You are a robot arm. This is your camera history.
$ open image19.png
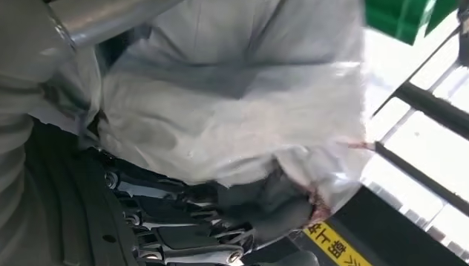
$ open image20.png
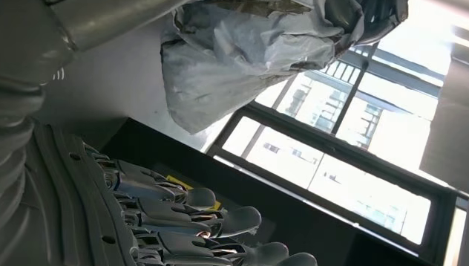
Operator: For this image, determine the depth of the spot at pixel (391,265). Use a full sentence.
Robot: The distance between the lens and the spot at pixel (391,265) is 418 millimeters.
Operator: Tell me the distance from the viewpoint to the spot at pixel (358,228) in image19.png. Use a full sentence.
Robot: The range from the camera to the spot at pixel (358,228) in image19.png is 308 millimeters.
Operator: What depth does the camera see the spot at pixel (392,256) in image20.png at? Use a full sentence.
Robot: Along the camera's viewing axis, the spot at pixel (392,256) in image20.png is 423 millimeters out.
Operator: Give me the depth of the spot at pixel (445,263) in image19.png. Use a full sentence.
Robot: By my estimate, the spot at pixel (445,263) in image19.png is 272 millimeters from the camera.
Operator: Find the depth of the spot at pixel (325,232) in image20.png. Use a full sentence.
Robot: The z-distance from the camera to the spot at pixel (325,232) in image20.png is 439 millimeters.
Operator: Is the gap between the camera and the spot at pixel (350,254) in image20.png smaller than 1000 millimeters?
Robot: Yes.
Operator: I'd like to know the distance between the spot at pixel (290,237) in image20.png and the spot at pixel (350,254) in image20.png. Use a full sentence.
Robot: In the real scene, the spot at pixel (290,237) in image20.png and the spot at pixel (350,254) in image20.png are separated by 85 millimeters, point to point.
